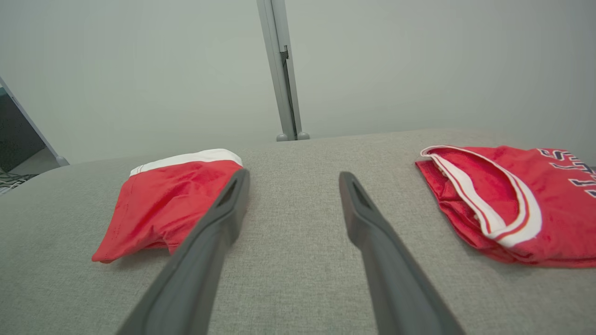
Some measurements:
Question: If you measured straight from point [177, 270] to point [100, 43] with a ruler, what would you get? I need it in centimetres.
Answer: 91.6

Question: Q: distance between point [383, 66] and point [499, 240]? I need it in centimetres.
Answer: 54.5

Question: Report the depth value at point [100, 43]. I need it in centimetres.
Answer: 66.8

